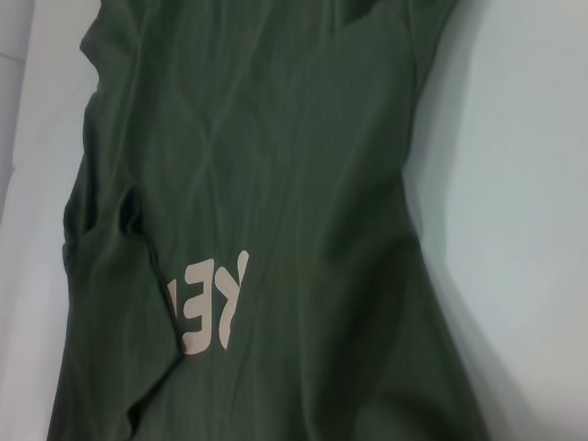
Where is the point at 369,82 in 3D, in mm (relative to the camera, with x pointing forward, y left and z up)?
(303, -33, 61)

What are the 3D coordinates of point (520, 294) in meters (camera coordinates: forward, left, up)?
(0.220, -0.072, -0.024)

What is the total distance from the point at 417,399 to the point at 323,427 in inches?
1.66

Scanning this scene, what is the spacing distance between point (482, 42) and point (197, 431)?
0.243 meters

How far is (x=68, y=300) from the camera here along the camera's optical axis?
24.71 inches

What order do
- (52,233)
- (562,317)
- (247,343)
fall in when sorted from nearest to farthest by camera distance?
1. (562,317)
2. (247,343)
3. (52,233)

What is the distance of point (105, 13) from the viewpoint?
27.09 inches

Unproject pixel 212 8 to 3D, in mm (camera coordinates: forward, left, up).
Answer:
(477, 57, 147)

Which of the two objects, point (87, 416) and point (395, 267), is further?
point (87, 416)

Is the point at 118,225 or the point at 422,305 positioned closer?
the point at 422,305

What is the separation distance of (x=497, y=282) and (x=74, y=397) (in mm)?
385

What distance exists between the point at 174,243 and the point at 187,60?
14.0 centimetres

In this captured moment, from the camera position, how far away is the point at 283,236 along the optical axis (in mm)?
338

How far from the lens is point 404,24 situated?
29.3 cm

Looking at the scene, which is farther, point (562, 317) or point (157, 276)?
point (157, 276)

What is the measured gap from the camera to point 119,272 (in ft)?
1.644

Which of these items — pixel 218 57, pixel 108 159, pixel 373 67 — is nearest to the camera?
pixel 373 67

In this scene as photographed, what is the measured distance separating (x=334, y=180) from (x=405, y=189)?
0.153 feet

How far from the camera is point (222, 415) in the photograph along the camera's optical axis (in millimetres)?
352

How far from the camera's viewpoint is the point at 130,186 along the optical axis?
532mm

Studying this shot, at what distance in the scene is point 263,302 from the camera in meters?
0.342

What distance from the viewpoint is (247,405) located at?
1.095ft

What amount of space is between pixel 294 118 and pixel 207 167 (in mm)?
95
